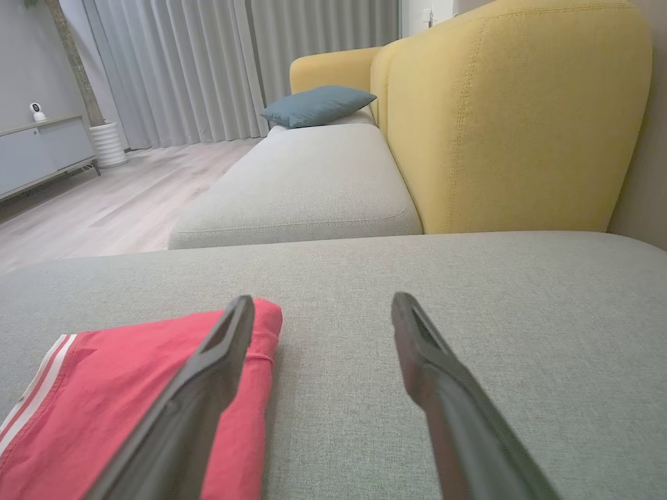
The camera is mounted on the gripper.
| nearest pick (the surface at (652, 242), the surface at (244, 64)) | The surface at (652, 242). |
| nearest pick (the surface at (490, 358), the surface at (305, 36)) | The surface at (490, 358). |
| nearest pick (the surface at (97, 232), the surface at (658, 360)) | The surface at (658, 360). |
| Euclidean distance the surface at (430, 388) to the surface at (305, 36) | 391.7 centimetres. |
